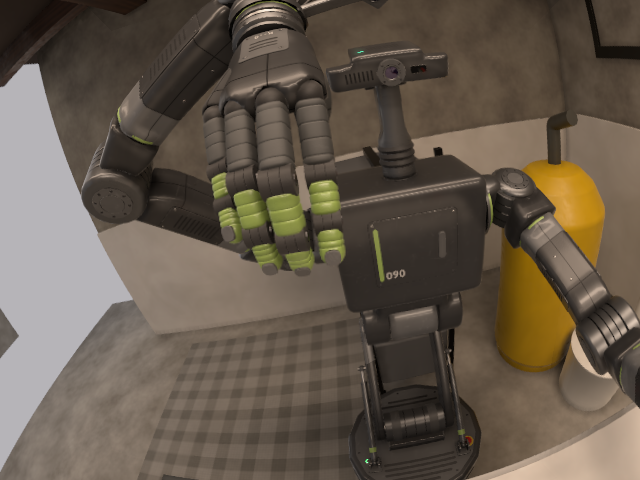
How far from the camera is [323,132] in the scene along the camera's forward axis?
15.1 centimetres

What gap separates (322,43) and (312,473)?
2.170 metres

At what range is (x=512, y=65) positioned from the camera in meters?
1.437

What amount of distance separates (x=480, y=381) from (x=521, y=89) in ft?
5.714

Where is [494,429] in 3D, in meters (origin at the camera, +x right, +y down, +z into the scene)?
(0.793, 0.862, 1.065)

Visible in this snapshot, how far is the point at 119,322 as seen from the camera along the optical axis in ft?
9.191

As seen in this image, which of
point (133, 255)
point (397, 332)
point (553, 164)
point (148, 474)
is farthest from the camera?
point (133, 255)

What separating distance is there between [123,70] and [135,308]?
2.524m

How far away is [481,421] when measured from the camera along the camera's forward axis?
1.128m

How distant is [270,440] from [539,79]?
2656mm

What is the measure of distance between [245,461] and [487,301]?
172.6 cm

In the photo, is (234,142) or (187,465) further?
(187,465)

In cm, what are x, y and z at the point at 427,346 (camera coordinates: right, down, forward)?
(49.2, 48.7, 130.0)

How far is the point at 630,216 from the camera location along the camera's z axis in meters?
1.128

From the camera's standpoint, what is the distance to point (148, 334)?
248.3 centimetres

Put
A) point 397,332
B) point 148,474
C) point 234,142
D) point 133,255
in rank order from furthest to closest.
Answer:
point 133,255
point 148,474
point 397,332
point 234,142

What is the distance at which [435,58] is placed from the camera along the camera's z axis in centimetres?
35.8

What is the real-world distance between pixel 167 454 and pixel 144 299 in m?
1.337

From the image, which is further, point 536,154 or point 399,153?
point 536,154

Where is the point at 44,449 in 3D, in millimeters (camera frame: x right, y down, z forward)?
(-2144, 1630, 1306)

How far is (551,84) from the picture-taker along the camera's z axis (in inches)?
57.28

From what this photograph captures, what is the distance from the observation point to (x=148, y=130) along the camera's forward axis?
29.0 cm

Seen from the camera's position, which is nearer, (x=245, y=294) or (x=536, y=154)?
(x=536, y=154)
